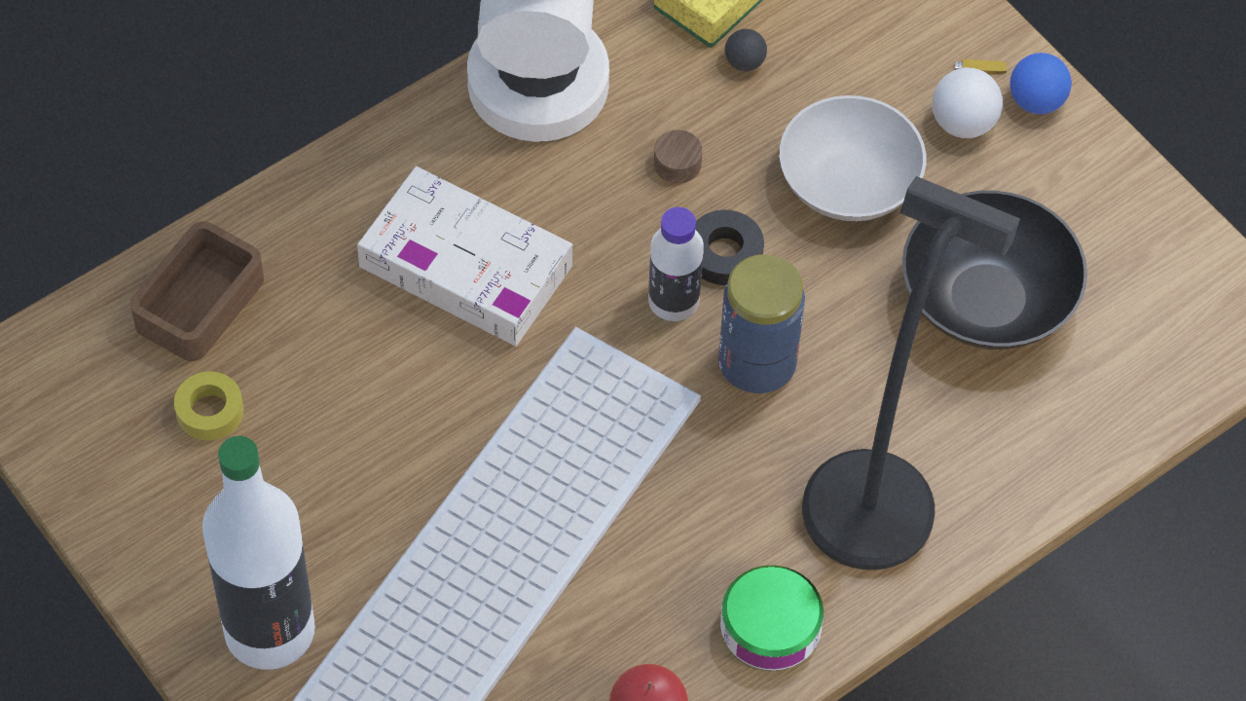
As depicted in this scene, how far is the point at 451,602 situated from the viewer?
2622 millimetres

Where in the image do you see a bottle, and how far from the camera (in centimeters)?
(676, 266), 271.3 centimeters

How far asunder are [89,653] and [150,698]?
0.288ft

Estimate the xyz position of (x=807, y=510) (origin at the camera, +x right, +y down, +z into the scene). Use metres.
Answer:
(0.158, 0.137, 2.674)

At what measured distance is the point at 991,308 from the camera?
279.7 cm

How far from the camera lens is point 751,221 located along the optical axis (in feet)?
9.261

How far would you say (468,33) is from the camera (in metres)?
3.826

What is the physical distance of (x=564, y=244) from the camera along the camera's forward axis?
9.130 feet

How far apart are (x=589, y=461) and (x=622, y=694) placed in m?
0.244

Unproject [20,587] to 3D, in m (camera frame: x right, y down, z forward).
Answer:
(-0.660, 0.260, 3.425)

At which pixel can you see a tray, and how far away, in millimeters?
[197,291], 2793 millimeters

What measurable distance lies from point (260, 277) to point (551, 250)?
261mm

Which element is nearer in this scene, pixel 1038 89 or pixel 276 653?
pixel 276 653

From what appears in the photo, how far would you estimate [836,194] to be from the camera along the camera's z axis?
2.858m

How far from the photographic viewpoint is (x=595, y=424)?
8.900 ft

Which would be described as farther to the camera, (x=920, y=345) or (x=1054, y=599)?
(x=1054, y=599)

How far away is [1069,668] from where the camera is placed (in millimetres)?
3396

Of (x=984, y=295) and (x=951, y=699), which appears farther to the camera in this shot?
(x=951, y=699)

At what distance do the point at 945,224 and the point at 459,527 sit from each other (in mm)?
510
